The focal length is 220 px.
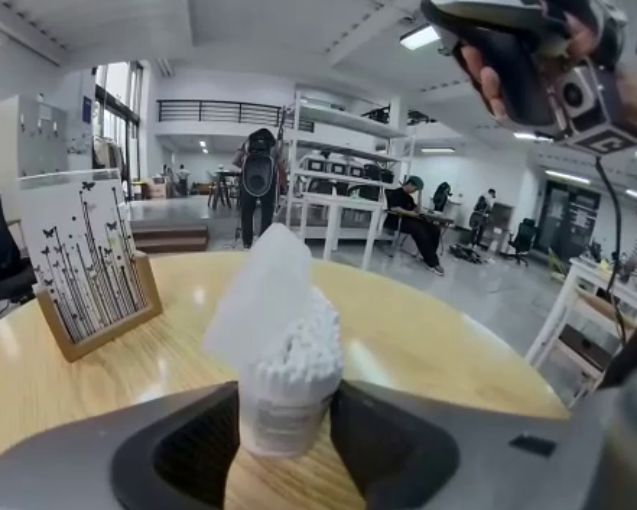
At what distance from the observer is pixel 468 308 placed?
2.073 meters

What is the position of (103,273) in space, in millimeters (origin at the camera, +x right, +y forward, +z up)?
(-170, 123, -11)

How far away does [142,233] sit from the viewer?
227.1 cm

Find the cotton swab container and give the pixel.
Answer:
(288,373)

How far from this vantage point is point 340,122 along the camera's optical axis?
3.059m

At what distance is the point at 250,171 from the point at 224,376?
97.49 inches

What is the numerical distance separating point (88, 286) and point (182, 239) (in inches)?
112.25

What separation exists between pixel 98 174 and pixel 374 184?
139.52 inches

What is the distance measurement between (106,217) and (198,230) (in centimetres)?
288.2

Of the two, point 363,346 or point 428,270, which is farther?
point 428,270

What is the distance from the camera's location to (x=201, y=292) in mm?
233

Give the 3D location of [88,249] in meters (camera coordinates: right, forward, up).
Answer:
(-0.174, 0.113, 0.009)

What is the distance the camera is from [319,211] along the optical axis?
4.123m

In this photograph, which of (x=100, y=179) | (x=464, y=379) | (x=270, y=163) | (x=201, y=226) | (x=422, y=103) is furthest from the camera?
(x=422, y=103)

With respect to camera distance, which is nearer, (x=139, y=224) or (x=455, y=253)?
(x=139, y=224)

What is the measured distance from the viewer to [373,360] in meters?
0.186

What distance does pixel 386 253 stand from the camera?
3.442 m

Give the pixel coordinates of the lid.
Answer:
(263, 295)

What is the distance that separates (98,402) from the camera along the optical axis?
0.249 ft
